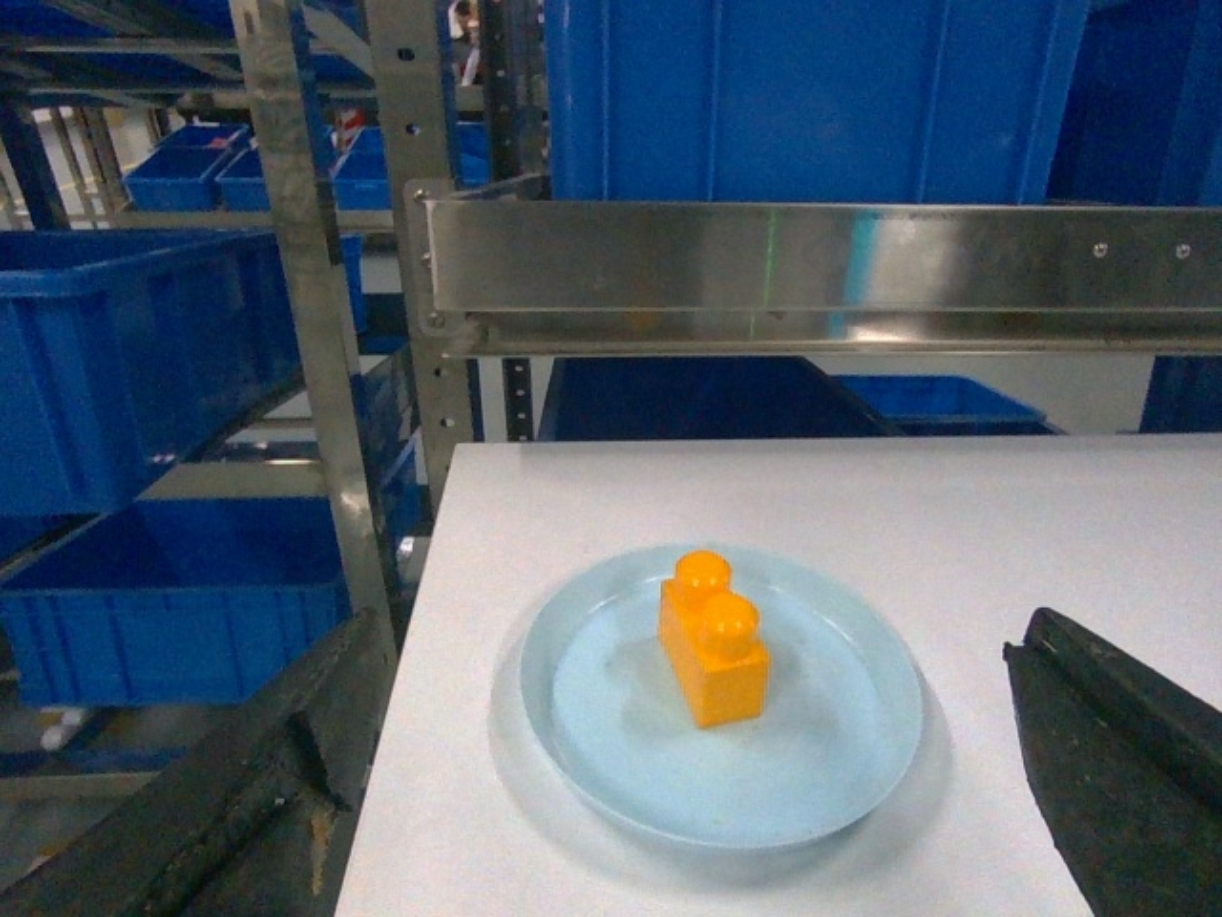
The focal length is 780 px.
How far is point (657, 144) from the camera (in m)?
0.479
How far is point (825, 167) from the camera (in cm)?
48.8
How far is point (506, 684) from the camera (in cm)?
36.8
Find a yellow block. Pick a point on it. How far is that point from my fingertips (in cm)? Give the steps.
Where the fingertips would meet: at (694, 655), depth ≈ 10.0 cm
Yellow block: at (711, 640), depth ≈ 32.8 cm
Forward = object depth - fingertip depth = 32.8 - 10.0 = 22.8 cm
Right of the fingertips ≈ 2.7 cm
Down from the fingertips ≈ 4.5 cm
Total distance = √(forward² + right² + down²) = √(22.8² + 2.7² + 4.5²) = 23.4 cm
